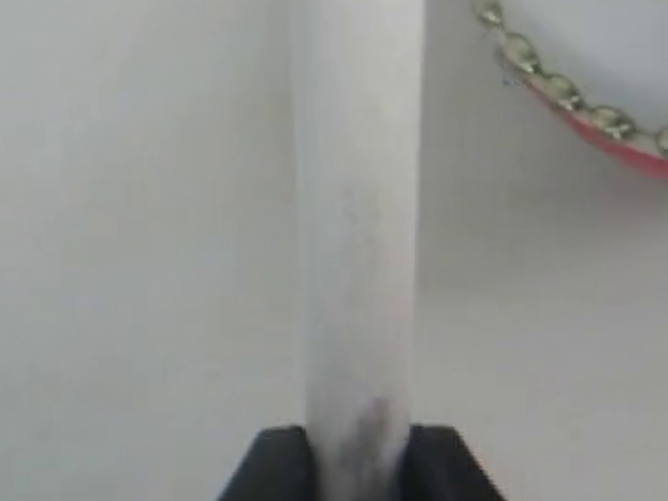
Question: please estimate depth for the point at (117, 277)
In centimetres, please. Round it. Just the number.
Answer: 40

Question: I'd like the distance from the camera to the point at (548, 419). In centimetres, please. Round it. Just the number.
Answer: 29

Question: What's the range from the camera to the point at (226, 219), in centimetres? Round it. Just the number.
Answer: 36

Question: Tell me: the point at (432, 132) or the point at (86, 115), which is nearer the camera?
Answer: point at (432, 132)

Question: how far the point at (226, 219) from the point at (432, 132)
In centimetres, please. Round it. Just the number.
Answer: 10

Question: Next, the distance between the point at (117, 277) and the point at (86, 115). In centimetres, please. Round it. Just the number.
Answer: 7

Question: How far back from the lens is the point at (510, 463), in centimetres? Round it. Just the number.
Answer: 30

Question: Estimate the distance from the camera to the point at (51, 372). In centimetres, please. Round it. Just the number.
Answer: 43

